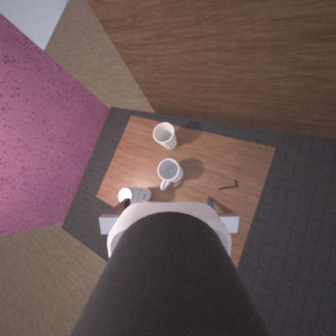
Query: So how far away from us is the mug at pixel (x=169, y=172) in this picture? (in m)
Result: 0.460
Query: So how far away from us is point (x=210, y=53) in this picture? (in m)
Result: 0.461
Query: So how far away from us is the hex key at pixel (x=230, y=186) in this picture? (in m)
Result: 0.389
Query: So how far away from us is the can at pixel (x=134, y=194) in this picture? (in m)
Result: 0.354
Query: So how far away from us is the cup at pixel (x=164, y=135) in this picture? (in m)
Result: 0.463
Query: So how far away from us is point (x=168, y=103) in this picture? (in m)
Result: 0.846
